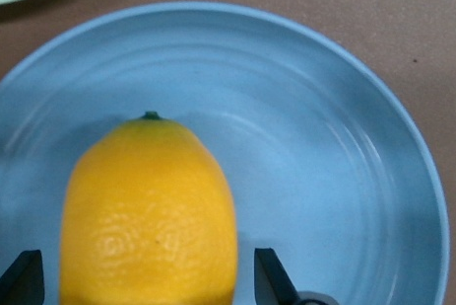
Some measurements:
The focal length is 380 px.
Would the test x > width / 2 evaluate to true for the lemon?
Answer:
no
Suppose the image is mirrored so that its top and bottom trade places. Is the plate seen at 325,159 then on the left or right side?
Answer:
right
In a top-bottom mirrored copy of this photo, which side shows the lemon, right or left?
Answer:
left
